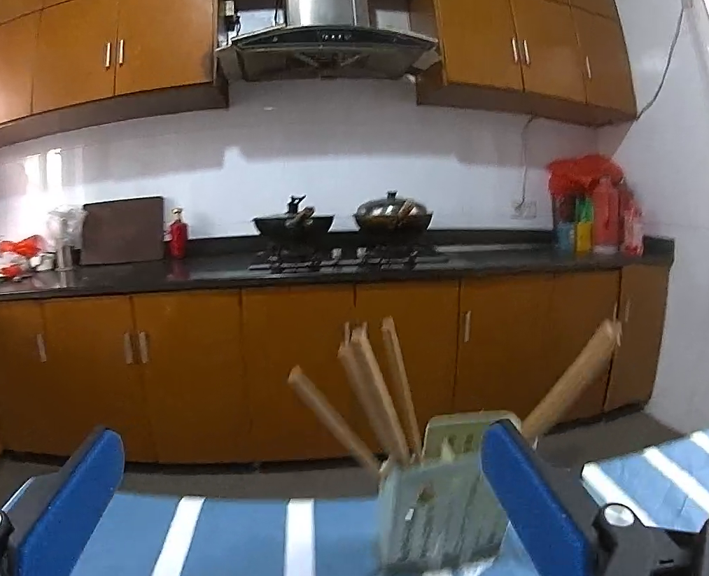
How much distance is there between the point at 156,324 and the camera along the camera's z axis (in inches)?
52.04

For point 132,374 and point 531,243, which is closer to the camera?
point 132,374

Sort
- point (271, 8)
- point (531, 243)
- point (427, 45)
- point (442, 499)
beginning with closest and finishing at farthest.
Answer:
point (442, 499)
point (427, 45)
point (271, 8)
point (531, 243)

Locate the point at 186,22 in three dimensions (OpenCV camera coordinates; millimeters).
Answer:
(-612, -1040, 1345)

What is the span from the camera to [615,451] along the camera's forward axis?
1489mm

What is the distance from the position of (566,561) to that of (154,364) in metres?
1.483

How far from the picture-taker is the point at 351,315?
56.19 inches

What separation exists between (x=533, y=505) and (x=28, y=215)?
91.61 inches

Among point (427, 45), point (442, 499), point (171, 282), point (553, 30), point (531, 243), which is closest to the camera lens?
point (442, 499)

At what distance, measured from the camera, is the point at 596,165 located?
6.209 feet

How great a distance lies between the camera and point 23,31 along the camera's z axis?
1208 millimetres

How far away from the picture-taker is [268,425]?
1451mm

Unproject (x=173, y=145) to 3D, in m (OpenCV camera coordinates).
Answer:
(-0.804, -0.657, 1.758)

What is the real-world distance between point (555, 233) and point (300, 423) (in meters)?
1.559

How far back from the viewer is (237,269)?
1460 millimetres

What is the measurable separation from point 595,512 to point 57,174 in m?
2.261

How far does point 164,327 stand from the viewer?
1328 mm

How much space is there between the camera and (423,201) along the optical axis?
1.975 metres

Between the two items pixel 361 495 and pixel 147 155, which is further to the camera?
pixel 147 155

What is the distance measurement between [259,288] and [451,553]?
1122 mm

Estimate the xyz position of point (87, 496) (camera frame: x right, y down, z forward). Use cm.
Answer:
(-6.1, 4.9, 7.8)

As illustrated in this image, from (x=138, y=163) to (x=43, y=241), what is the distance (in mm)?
611

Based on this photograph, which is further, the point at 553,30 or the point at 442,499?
the point at 553,30
